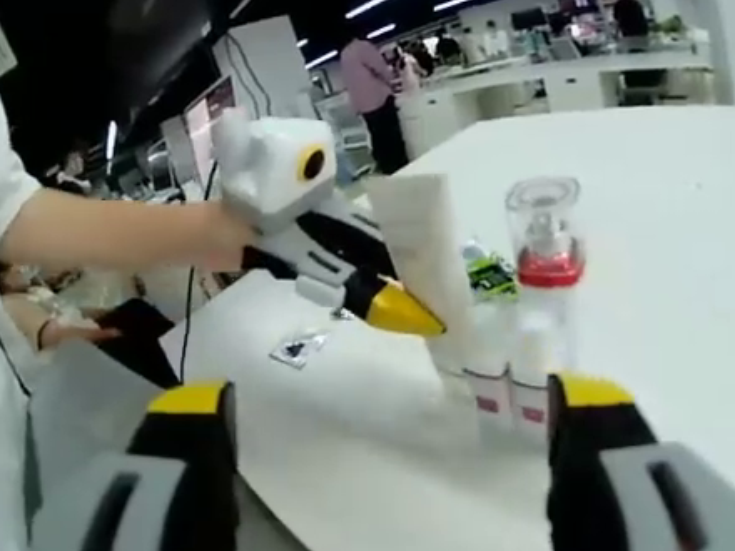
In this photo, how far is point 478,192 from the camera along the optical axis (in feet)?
1.966

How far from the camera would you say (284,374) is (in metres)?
0.374

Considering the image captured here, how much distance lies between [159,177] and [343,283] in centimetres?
165.0

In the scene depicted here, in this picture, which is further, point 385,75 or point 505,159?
point 385,75

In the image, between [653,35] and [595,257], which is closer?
[595,257]

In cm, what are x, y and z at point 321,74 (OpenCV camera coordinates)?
(-77.2, -312.1, 481.5)

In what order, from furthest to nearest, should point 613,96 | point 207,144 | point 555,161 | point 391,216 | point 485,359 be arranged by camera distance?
point 613,96 → point 207,144 → point 555,161 → point 391,216 → point 485,359

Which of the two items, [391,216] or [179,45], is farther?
[179,45]

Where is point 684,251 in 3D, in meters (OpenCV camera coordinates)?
(0.344, -0.011, 0.266)

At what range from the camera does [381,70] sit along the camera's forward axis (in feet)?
8.202

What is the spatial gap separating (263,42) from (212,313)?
189.73 inches

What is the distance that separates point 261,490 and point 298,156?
0.267m

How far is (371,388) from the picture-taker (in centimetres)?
31.7

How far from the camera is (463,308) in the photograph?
0.685 feet

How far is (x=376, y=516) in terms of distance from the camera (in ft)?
0.672

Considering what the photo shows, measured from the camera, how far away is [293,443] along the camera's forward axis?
0.287m

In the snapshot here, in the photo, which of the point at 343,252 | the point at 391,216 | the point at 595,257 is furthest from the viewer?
the point at 595,257

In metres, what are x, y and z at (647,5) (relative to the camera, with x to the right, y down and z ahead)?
(3.897, -3.595, 2.531)

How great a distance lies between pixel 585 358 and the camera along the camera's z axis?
0.244 m

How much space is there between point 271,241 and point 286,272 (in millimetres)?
24

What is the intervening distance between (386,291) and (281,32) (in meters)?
5.217

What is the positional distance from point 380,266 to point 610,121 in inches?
32.89

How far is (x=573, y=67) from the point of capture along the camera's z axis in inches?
70.02
